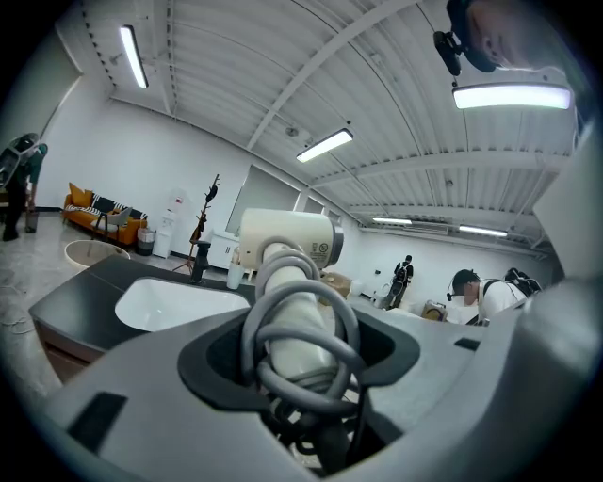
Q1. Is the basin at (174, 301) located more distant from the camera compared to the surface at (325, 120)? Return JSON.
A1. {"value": false}

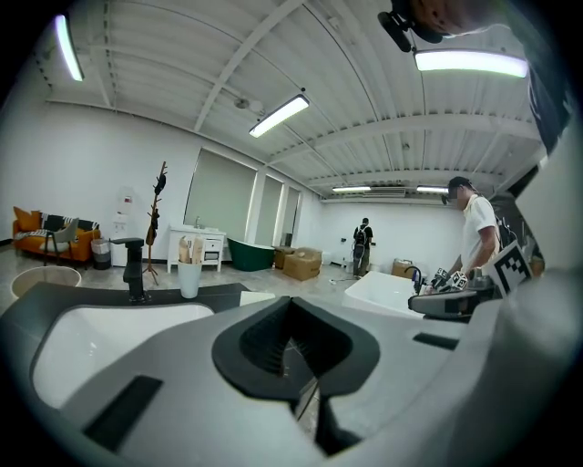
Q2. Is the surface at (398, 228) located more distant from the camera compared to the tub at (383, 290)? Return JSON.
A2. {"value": true}

